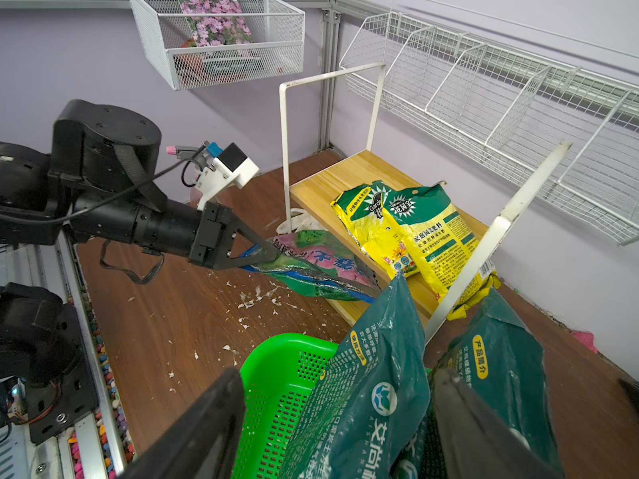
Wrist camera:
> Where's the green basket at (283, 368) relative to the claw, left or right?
I'm going with left.
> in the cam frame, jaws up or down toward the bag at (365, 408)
Go down to aim at the bag at (365, 408).
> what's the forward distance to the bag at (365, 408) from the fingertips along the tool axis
Around 5.5 cm forward.
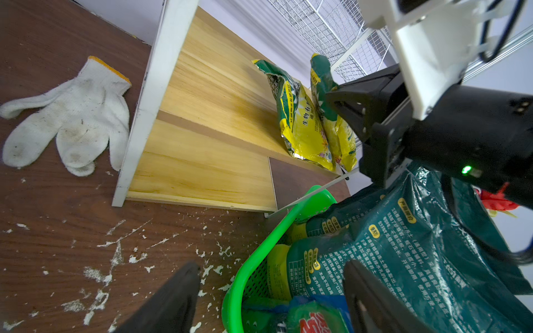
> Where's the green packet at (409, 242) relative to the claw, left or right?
I'm going with right.
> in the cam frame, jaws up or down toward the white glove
Go up to aim at the white glove.
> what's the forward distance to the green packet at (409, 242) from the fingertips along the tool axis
Around 9.5 cm forward.
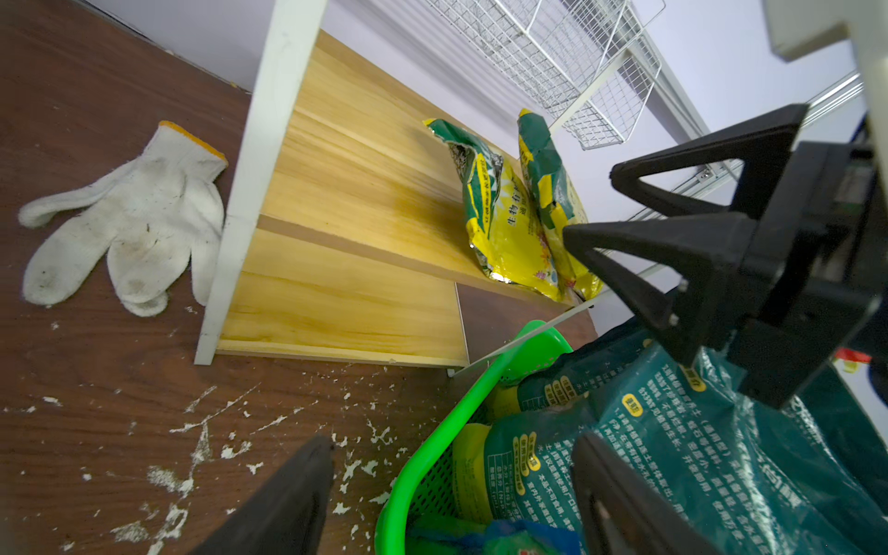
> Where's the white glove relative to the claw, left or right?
I'm going with left.
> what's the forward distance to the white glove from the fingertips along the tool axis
Around 21.4 cm forward.
